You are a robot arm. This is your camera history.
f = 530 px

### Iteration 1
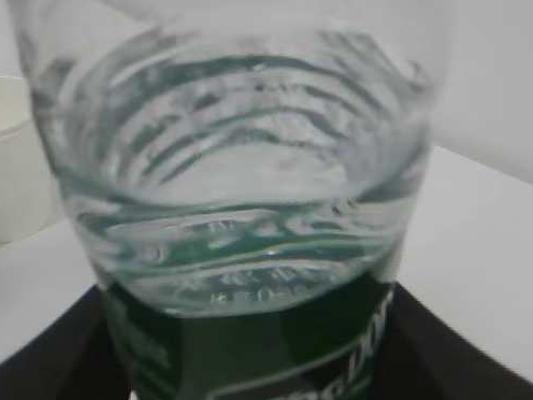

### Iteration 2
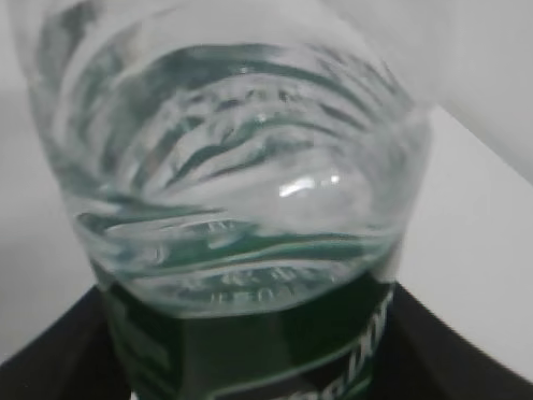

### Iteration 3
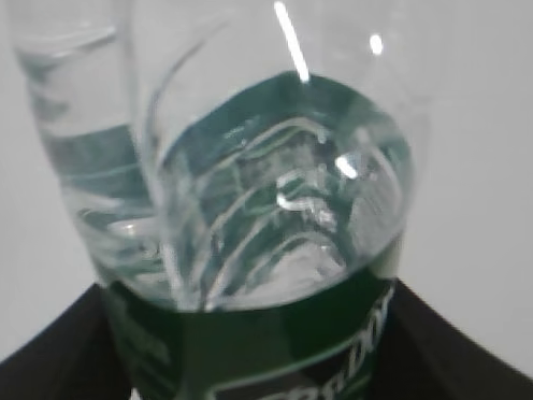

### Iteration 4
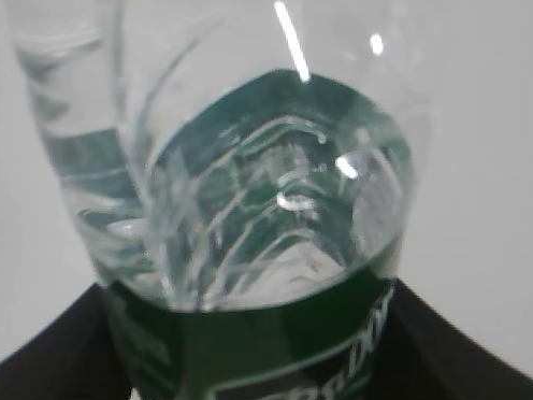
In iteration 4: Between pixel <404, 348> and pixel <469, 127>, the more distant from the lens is pixel <469, 127>.
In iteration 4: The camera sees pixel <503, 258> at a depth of 33.6 cm.
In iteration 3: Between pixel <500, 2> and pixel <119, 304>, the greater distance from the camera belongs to pixel <500, 2>.
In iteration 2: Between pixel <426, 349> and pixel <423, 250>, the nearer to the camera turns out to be pixel <426, 349>.
